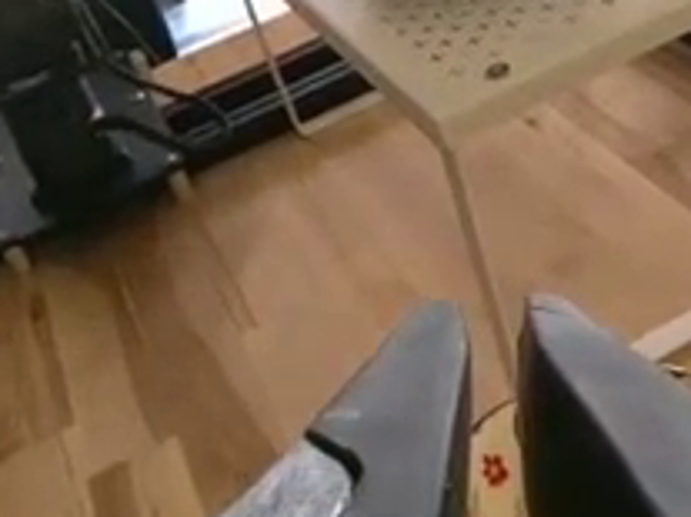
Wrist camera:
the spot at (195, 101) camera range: 0.732 meters.
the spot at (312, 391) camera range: 0.510 meters.
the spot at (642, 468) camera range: 0.071 meters.
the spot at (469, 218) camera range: 0.392 meters.
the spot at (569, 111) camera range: 0.634 meters.
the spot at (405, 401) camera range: 0.081 meters.
